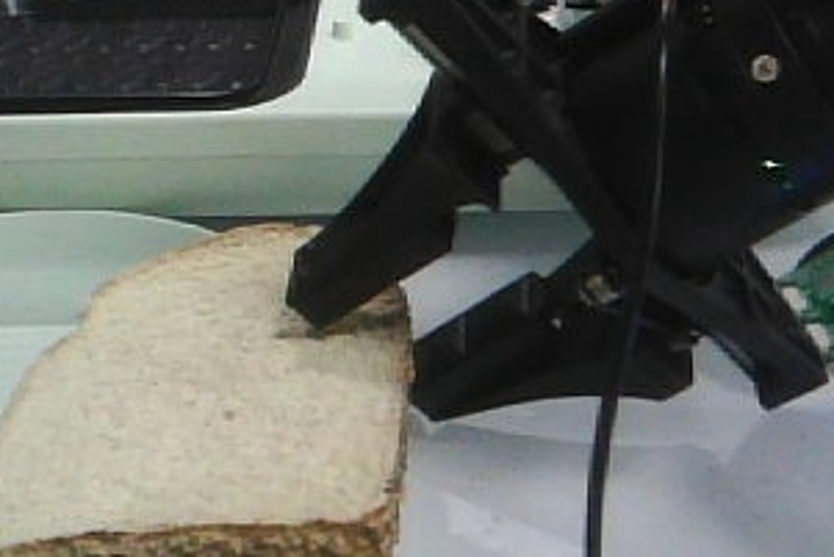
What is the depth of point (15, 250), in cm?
43.5
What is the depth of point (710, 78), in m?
0.29
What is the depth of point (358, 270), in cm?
33.4
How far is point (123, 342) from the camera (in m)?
0.37
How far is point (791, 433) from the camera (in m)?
0.38
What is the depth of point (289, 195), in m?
0.43
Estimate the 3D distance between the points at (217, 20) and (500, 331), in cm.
21.3
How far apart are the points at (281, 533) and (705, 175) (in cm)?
11.6
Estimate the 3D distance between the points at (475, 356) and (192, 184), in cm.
12.3
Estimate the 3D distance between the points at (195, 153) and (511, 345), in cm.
13.0
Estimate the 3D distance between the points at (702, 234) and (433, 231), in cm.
6.6
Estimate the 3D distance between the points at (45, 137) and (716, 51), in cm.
22.3
